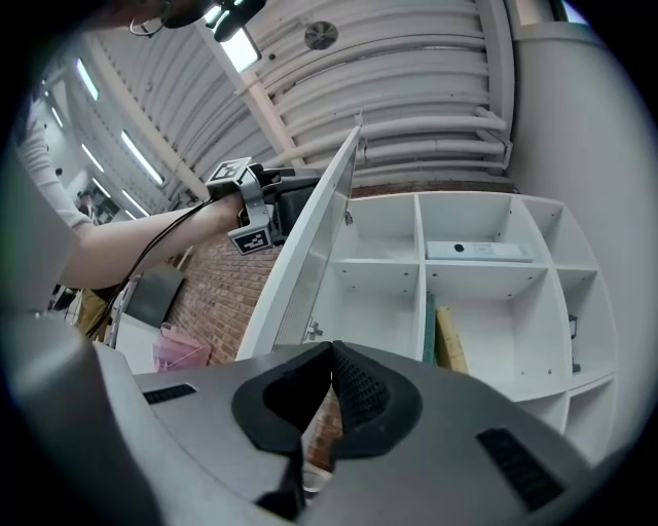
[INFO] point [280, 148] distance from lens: 127.6 cm
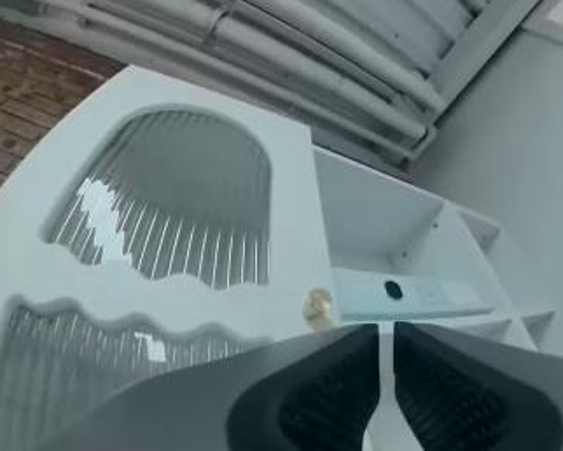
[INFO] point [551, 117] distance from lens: 57.1 cm
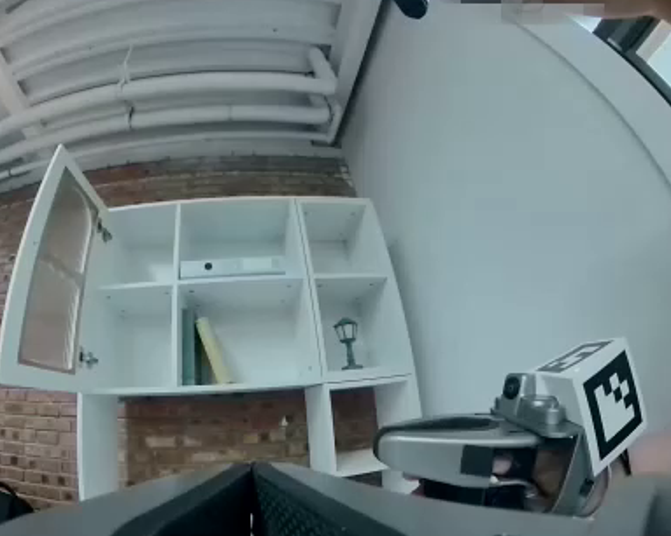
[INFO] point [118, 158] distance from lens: 117.6 cm
